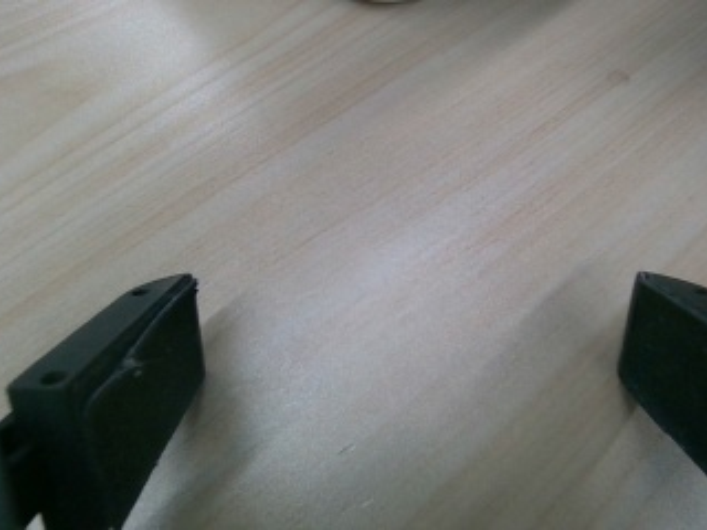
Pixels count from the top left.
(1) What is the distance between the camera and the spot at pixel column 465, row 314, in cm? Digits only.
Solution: 10.4
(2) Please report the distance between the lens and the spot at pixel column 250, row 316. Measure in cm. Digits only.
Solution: 10.5
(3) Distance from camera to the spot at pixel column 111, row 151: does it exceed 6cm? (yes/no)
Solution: yes
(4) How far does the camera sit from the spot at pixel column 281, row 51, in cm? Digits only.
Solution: 13.5
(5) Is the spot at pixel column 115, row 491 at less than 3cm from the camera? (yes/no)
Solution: no
